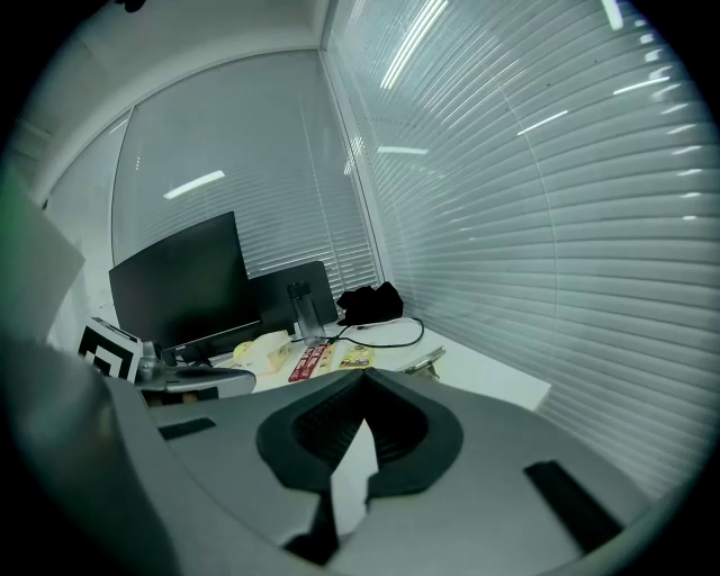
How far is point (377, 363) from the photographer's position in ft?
1.082

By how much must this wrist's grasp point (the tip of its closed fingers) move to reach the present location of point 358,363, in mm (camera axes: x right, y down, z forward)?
(-2, 110, 233)

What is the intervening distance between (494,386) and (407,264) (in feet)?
1.341

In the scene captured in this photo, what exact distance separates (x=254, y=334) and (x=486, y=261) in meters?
0.689

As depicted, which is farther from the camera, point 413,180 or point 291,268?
point 291,268

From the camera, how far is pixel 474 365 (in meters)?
0.246

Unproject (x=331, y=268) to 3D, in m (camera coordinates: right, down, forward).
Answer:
(-0.120, -0.070, 0.646)

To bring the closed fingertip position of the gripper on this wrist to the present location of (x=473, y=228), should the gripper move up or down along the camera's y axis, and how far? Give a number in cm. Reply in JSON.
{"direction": "up", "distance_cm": 16.1}

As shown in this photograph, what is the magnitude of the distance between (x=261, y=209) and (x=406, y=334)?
64.9 cm

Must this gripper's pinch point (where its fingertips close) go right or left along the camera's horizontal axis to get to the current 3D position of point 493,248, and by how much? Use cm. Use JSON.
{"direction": "right", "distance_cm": 23.5}

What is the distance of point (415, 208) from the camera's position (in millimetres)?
414

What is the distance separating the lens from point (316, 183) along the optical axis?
59.9 cm

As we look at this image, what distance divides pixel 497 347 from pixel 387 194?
0.524 meters

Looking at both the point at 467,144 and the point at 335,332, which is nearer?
the point at 467,144

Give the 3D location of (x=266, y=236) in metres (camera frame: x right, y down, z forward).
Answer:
(-0.354, -0.182, 0.563)

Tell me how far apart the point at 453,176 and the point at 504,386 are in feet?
1.214

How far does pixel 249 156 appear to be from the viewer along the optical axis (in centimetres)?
50.5

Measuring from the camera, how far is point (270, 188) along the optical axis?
21.58 inches

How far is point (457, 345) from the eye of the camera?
1.028 ft

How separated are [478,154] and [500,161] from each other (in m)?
0.043

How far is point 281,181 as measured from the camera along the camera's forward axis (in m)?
0.558

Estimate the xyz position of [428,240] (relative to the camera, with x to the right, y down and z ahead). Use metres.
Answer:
(0.167, -0.118, 0.411)

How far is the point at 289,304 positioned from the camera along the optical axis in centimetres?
55.3

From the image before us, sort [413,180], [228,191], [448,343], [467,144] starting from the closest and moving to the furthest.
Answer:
[467,144]
[448,343]
[413,180]
[228,191]

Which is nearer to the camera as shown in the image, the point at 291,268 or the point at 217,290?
the point at 217,290

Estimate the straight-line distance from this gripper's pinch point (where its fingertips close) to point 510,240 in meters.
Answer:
0.295

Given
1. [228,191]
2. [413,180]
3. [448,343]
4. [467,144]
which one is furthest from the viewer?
[228,191]
